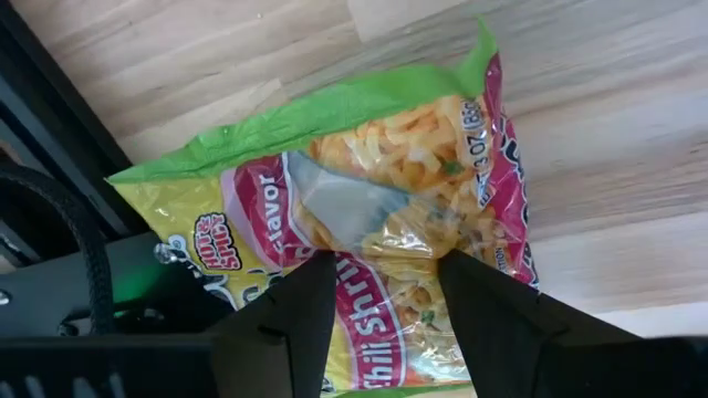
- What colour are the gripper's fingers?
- The gripper's fingers are black.
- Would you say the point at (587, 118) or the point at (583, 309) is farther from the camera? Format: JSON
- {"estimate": "point at (583, 309)"}
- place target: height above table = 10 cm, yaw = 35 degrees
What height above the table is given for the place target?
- The place target's height above the table is 10 cm.
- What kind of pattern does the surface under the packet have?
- It has a light wood-grain pattern that looks like planks.
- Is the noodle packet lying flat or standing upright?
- The noodle packet is lying flat.
